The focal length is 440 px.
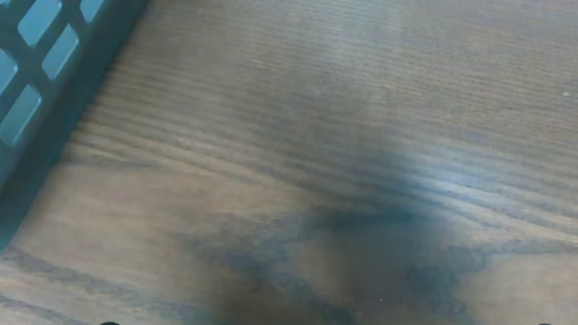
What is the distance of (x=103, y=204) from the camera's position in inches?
9.36

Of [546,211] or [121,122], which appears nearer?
[546,211]

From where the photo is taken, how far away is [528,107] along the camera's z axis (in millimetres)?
259

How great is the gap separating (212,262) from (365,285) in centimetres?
7.8

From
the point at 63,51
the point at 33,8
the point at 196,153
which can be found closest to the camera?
the point at 33,8

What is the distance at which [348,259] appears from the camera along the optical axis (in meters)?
0.220

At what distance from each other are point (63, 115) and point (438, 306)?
21.8cm

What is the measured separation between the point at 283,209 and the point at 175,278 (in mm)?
64

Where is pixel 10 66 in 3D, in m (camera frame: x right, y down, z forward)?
(-0.113, -0.038, 0.189)

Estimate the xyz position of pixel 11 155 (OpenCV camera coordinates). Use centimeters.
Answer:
(-12.4, -0.3, 20.6)

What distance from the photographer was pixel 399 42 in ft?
0.928

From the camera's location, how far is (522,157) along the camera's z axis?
0.244 metres

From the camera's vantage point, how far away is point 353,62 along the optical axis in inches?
10.85

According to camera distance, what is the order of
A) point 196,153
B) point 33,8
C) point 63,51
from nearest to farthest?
1. point 33,8
2. point 63,51
3. point 196,153

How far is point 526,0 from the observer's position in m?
0.298

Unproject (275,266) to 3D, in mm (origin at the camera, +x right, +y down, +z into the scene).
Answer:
(-7, 53, 220)

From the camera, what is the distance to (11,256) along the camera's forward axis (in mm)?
227

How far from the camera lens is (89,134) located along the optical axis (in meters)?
0.257

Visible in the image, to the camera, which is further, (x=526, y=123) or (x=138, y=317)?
(x=526, y=123)

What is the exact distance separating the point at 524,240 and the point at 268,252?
136 millimetres

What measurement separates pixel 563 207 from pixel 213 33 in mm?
233

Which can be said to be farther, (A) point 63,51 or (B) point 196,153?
(B) point 196,153

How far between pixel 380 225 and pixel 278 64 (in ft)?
0.390
